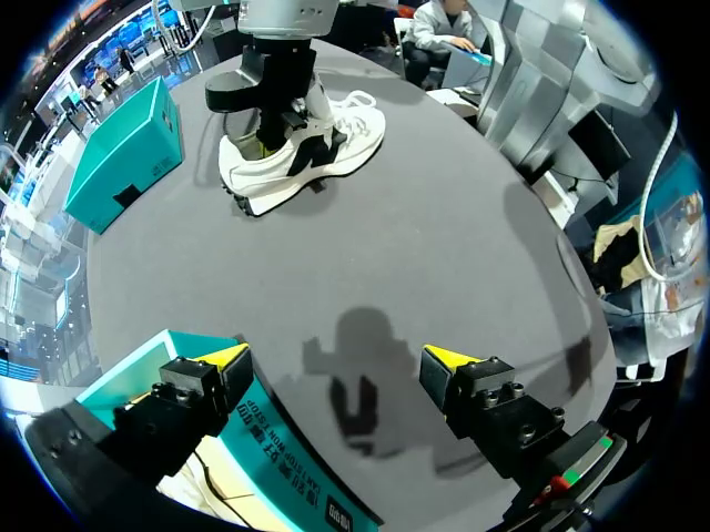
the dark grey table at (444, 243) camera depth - 32.7 cm
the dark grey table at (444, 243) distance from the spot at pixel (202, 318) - 37.0 cm
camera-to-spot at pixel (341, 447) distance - 23.4 cm
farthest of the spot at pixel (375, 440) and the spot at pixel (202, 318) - the spot at pixel (202, 318)
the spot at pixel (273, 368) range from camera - 26.8 cm
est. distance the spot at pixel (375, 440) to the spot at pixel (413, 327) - 16.1 cm
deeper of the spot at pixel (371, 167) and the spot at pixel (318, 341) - the spot at pixel (371, 167)
